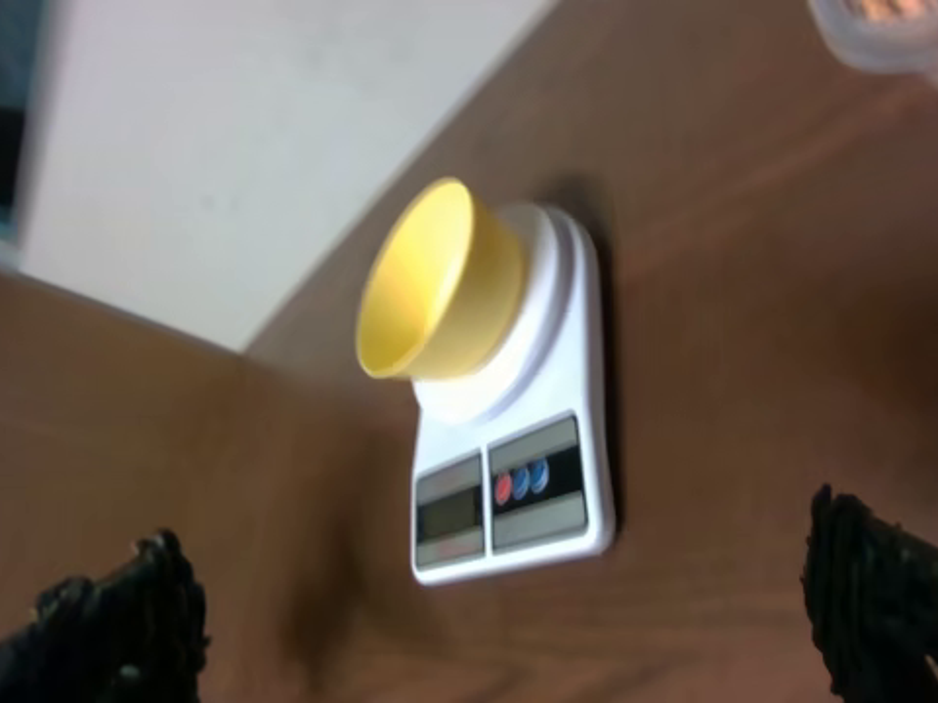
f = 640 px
Input: Can you tell me the distance from the gripper's fingers to the scale near (x=514, y=510)?
Output: roughly 0.224 m
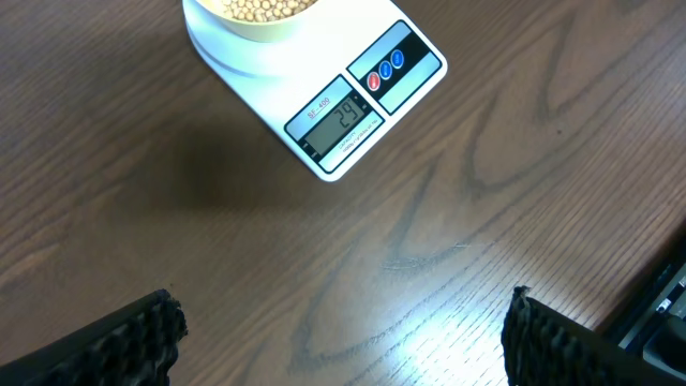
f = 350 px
Input: Can you tell me the distance from the gripper's fingers to the bowl near (x=261, y=31)?
Output: roughly 0.220 m
